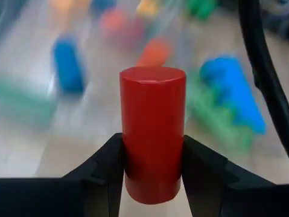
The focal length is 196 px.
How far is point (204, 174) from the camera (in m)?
0.071
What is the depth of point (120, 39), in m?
0.303
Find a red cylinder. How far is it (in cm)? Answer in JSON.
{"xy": [152, 130], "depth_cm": 8.0}
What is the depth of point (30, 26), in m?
0.262
